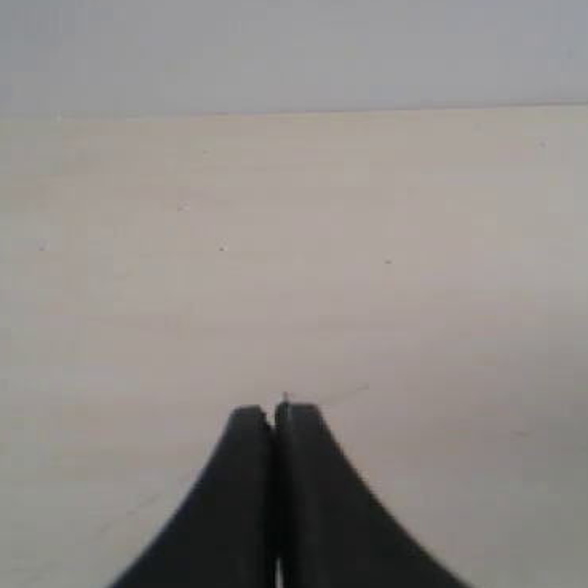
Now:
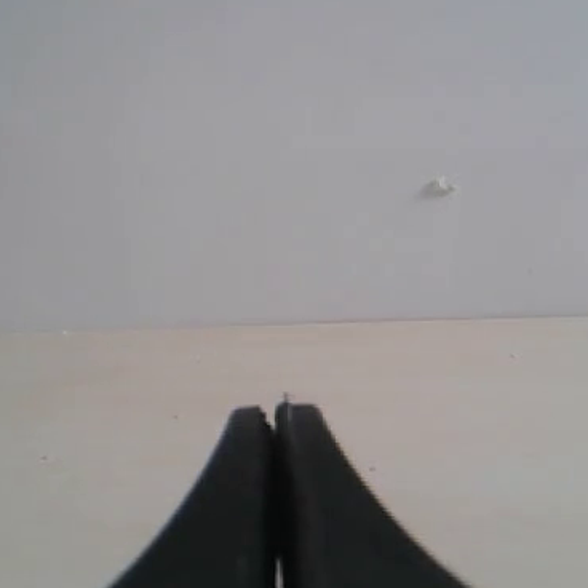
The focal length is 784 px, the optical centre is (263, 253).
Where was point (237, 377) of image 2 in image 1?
[244, 169]
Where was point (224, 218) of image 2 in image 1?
out of view
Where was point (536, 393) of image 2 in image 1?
[566, 186]
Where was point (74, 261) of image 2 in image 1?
[63, 38]
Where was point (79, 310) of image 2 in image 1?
[72, 95]
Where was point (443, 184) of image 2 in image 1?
out of view
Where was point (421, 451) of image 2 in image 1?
[440, 246]
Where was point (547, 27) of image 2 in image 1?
out of view
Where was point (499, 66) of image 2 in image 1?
out of view
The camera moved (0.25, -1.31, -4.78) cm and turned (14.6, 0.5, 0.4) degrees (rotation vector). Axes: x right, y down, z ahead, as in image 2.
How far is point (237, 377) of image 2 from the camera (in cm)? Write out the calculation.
Same point in image 1: (244, 169)
Lens distortion: small
Without the rotation = (244, 169) rotated by (-14.6, -0.5, -0.4) degrees = (237, 370)
Disparity in y = 370 - 377 = -7 px, too small to triangulate
Depth: about 64.6 cm
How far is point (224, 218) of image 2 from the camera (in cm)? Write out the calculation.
Same point in image 1: out of view, so can't triangulate
Depth: about 70.2 cm
